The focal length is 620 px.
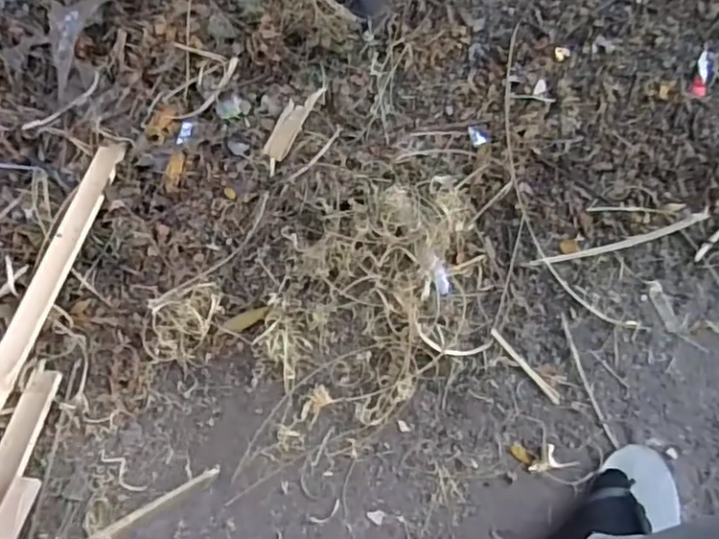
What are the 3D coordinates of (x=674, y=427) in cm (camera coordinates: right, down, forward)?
(38.1, 19.1, 75.1)

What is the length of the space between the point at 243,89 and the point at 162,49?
0.116m

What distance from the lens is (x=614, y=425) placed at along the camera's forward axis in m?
0.750

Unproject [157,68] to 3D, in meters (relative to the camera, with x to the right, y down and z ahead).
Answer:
(-0.253, -0.252, 0.777)

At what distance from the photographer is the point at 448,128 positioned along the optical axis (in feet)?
2.708

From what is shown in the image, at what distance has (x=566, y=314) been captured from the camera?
80.4 centimetres

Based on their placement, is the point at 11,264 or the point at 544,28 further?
the point at 544,28

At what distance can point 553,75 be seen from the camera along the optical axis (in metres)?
0.847

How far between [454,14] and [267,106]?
0.291m

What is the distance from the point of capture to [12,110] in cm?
79.0

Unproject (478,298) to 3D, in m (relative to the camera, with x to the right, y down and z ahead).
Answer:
(0.153, 0.038, 0.796)

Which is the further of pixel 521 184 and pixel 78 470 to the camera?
pixel 521 184

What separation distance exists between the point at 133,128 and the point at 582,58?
609mm

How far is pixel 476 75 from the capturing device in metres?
0.841

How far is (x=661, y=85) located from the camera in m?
0.869

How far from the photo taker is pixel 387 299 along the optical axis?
75.9 centimetres

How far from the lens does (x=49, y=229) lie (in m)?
0.740

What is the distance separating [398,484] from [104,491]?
333 mm

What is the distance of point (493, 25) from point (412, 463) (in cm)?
59.3

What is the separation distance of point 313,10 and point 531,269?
17.02 inches

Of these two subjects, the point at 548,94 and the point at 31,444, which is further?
the point at 548,94
